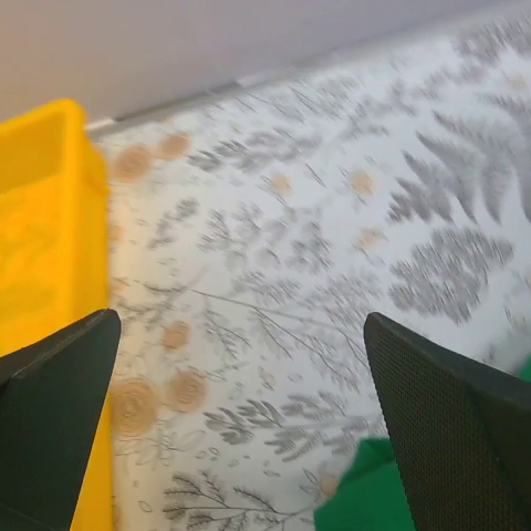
Suppose a half-photo thumbnail must include the part of the yellow tray at (x=3, y=251). Which half, right or left, should it show? -> Left.
If I add a logo on one half, which half makes it overlap the part of the yellow tray at (x=3, y=251), right or left? -> Left.
